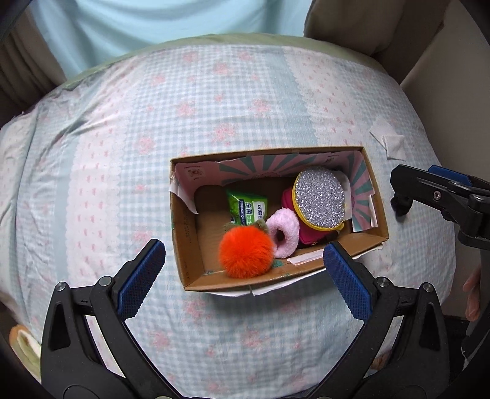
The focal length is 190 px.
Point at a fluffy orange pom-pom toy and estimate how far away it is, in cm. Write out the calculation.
Position in the image: (245, 248)
Endpoints: (218, 251), (273, 251)
Span in the image = 273 - 218 = 55 px
Real span ≈ 6.9 cm
Depth = focal length * real span / span in the image = 190 * 6.9 / 55 = 23.8 cm
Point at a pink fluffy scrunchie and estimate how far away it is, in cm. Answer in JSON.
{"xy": [283, 220], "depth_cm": 26.1}
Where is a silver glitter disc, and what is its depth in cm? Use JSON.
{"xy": [318, 193], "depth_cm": 28.0}
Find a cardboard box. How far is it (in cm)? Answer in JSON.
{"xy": [198, 233], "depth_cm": 30.7}
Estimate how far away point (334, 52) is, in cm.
50.9
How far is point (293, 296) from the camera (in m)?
0.292
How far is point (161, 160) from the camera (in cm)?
34.8
